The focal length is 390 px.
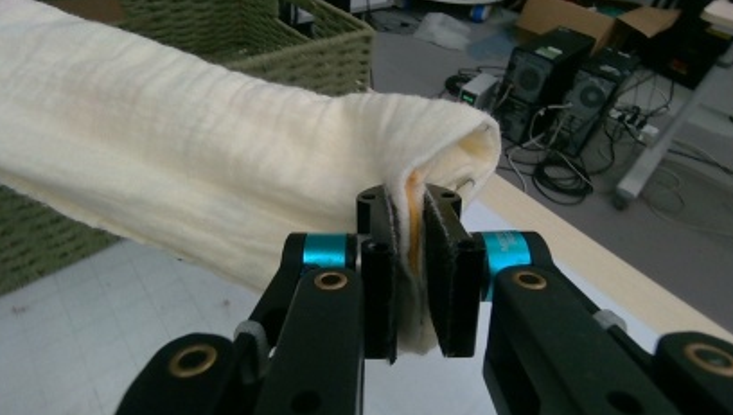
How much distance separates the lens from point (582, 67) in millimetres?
1405

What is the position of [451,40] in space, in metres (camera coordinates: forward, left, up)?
(2.300, -0.505, 0.990)

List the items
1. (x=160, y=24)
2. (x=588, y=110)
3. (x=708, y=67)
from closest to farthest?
(x=160, y=24), (x=588, y=110), (x=708, y=67)

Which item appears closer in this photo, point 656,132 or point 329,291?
point 329,291

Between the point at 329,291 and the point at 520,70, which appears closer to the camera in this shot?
the point at 329,291

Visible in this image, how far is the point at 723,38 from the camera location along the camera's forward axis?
6.398ft

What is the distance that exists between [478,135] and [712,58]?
266.6 cm

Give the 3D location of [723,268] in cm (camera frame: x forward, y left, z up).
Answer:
(124.7, -113.9, -19.5)

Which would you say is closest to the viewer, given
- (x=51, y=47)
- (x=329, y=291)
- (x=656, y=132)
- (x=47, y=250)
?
(x=329, y=291)

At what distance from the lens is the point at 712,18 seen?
3.123ft

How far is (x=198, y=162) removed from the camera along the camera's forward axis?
0.13 meters

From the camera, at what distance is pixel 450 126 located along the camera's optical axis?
0.392ft

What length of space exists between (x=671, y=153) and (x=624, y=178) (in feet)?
1.59

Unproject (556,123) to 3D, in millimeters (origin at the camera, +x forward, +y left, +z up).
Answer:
(1532, -746, 333)

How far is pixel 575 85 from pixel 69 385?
1628 millimetres

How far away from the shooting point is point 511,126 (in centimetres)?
158.5

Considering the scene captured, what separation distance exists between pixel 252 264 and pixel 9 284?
9.67 inches

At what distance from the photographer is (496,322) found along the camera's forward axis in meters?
0.07

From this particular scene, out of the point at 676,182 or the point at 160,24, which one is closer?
the point at 160,24

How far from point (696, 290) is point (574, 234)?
1152mm

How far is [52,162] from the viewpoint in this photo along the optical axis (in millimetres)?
129

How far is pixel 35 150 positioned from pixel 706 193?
6.520 ft

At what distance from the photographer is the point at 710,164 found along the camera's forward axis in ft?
5.40
